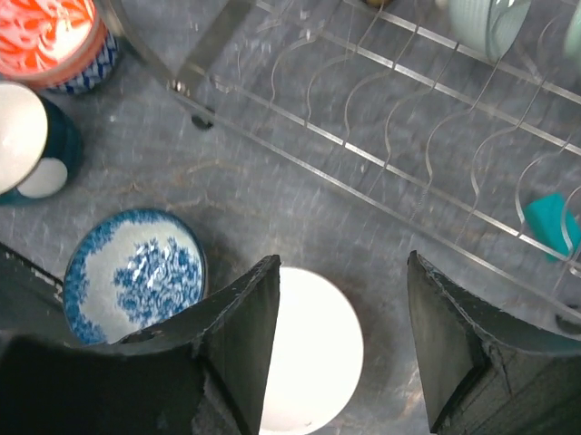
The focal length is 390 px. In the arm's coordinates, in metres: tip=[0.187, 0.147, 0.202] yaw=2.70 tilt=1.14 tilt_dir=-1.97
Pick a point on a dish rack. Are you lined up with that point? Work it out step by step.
Dish rack: pixel (444, 135)
Going straight down, the gripper lands at: (369, 294)
Error right in the image ≈ 0.071 m
Error up in the image ≈ 0.144 m
Image right, in the arm's axes = (cos(yaw), sin(yaw)) = (cos(2.70), sin(2.70)) = (-0.904, 0.427)
Image up, in the arm's axes = (-sin(yaw), cos(yaw)) = (-0.427, -0.904)
Move = error right × image right + error up × image up = 0.071 × (-0.904, 0.427) + 0.144 × (-0.427, -0.904) = (-0.126, -0.100) m
Goal = tip + move = (0.187, 0.147) + (-0.126, -0.100) = (0.061, 0.047) m
Distance to move = √((-0.126)² + (-0.100)²) = 0.161 m
Lined up (within 0.02 m)? 0.161 ≥ 0.02, so no
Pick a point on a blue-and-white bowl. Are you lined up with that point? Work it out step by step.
Blue-and-white bowl: pixel (136, 276)
Going straight down, the gripper lands at: (369, 294)
Error right in the image ≈ -0.207 m
Error up in the image ≈ 0.017 m
Image right, in the arm's axes = (cos(yaw), sin(yaw)) = (cos(2.70), sin(2.70)) = (-0.904, 0.427)
Image up, in the arm's axes = (-sin(yaw), cos(yaw)) = (-0.427, -0.904)
Move = error right × image right + error up × image up = -0.207 × (-0.904, 0.427) + 0.017 × (-0.427, -0.904) = (0.180, -0.104) m
Goal = tip + move = (0.187, 0.147) + (0.180, -0.104) = (0.367, 0.043) m
Distance to move = √(0.180² + (-0.104)²) = 0.208 m
Lined up (within 0.02 m)? 0.208 ≥ 0.02, so no
